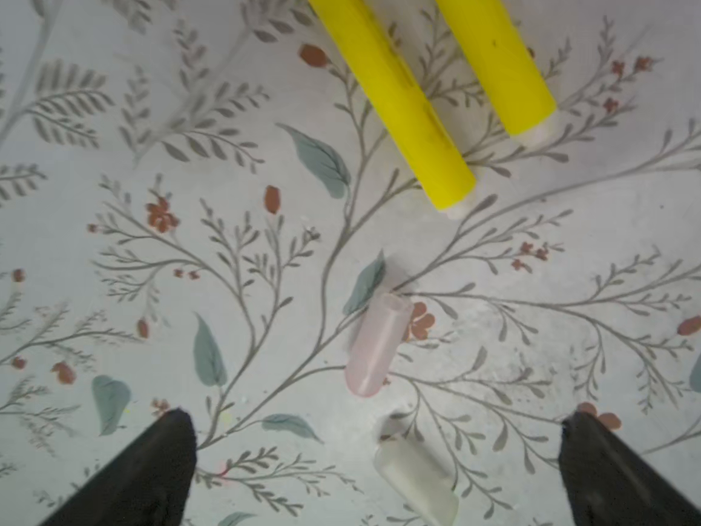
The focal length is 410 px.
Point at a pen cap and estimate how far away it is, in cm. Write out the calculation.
Position in the image: (390, 308)
Opposite edges: (353, 393), (398, 294)
Size in pixels = sqrt((398 - 353)**2 + (393 - 294)**2) = 109 px
Physical size ~ 3.8 cm
Depth = focal length * physical size / size in pixels = 410 * 3.8 / 109 = 14.3 cm
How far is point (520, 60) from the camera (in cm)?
11.4
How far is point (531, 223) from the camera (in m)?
0.138
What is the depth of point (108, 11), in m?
0.144
